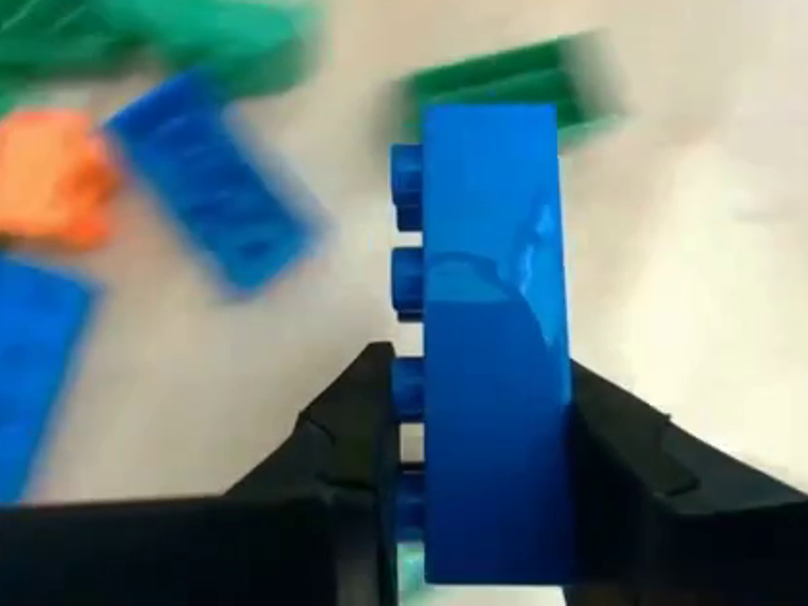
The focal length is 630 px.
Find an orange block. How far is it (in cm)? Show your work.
Location: (49, 182)
Edges: (40, 237), (59, 111)
Apparent size = sqrt((59 - 40)^2 + (237 - 111)^2) = 127 px
Actual size: about 3.5 cm
Distance from the camera = focal length * actual size / apparent size = 630 * 3.5 / 127 = 17.4 cm
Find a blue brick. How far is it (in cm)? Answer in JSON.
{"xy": [500, 516], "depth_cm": 7.6}
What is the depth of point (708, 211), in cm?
22.3
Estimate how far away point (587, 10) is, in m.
0.23
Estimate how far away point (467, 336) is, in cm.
8.1
